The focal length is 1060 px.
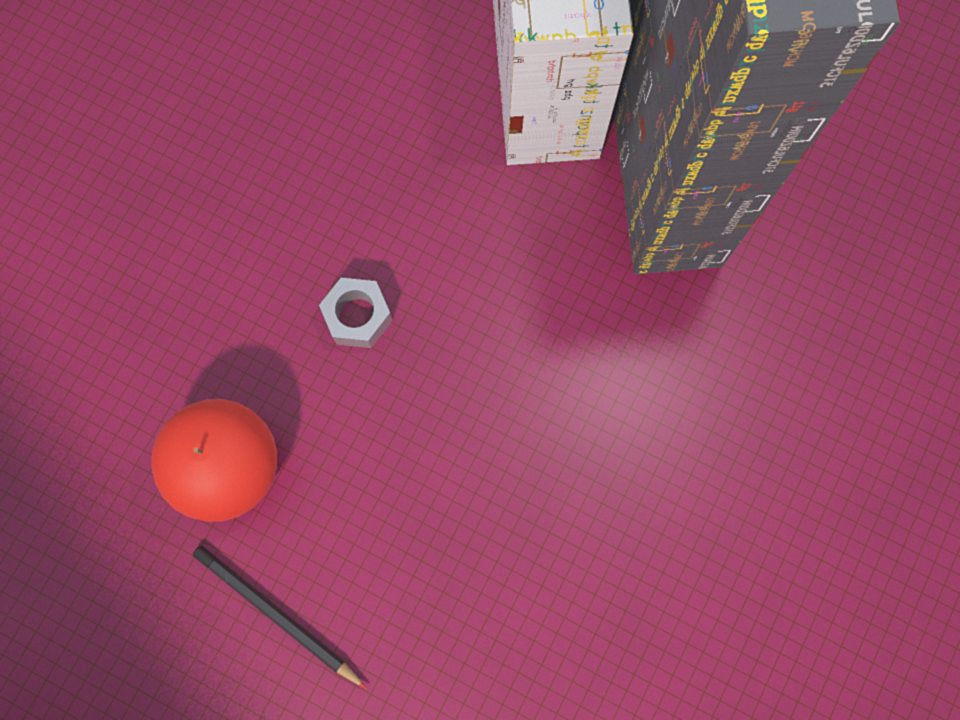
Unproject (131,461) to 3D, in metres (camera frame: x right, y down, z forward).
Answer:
(-0.217, 0.063, 0.658)

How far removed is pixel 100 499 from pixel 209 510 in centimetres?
9.6

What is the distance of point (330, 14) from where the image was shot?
72.6cm

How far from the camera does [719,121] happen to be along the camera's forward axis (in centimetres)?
46.7

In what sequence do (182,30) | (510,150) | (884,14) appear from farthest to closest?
(182,30), (510,150), (884,14)

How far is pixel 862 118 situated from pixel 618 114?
0.17 meters

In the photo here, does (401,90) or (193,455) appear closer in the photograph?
(193,455)

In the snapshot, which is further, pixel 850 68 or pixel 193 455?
pixel 193 455

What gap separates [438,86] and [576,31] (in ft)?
0.61

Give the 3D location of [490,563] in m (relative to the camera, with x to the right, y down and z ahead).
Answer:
(0.006, 0.124, 0.645)

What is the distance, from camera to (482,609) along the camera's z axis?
0.64 meters

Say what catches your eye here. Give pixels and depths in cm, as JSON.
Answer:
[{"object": "box", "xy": [728, 112], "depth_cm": 45.8}]

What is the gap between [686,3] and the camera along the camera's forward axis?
19.05 inches

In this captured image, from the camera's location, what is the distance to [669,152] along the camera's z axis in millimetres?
547

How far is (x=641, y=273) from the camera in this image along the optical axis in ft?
2.24

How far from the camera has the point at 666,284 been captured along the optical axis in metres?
0.68

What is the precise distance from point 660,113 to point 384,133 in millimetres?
217

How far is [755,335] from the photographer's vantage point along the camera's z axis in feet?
2.22
